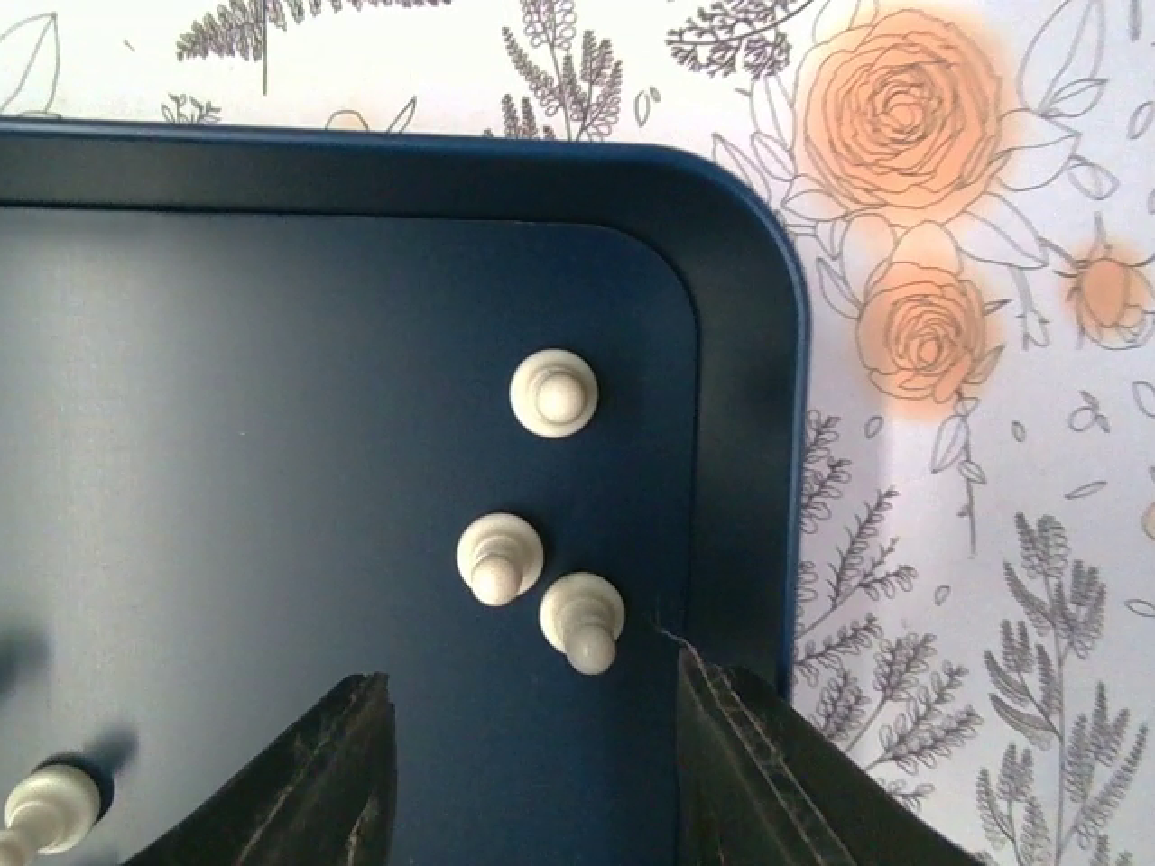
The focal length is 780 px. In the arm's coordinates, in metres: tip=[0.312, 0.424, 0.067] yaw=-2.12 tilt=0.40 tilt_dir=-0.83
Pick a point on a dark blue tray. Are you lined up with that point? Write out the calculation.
Dark blue tray: pixel (233, 311)
Where the gripper would land: (527, 606)
Gap right in the picture ≈ -0.052 m
Gap up in the picture ≈ 0.055 m
Picture right, in the arm's axes = (cos(yaw), sin(yaw)) = (cos(-2.12), sin(-2.12)) = (-0.522, -0.853)
Picture up, in the arm's axes = (-sin(yaw), cos(yaw)) = (0.853, -0.522)
Move = gap right · picture right + gap up · picture up = -0.052 · (-0.522, -0.853) + 0.055 · (0.853, -0.522) = (0.074, 0.016) m
New position = tip + move = (0.312, 0.424) + (0.074, 0.016) = (0.386, 0.440) m
Distance to move = √(0.074² + 0.016²) = 0.076 m
Lined up (within 0.02 m)? 0.076 ≥ 0.02, so no
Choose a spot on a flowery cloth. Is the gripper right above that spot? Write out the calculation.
Flowery cloth: pixel (1020, 161)
Where the gripper would land: (527, 606)
Gap right in the picture ≈ 0.097 m
Gap up in the picture ≈ 0.083 m
Picture right, in the arm's axes = (cos(yaw), sin(yaw)) = (cos(-2.12), sin(-2.12)) = (-0.522, -0.853)
Picture up, in the arm's axes = (-sin(yaw), cos(yaw)) = (0.853, -0.522)
Move = gap right · picture right + gap up · picture up = 0.097 · (-0.522, -0.853) + 0.083 · (0.853, -0.522) = (0.020, -0.126) m
New position = tip + move = (0.312, 0.424) + (0.020, -0.126) = (0.332, 0.298) m
Distance to move = √(0.020² + (-0.126)²) = 0.128 m
Lined up (within 0.02 m)? 0.128 ≥ 0.02, so no
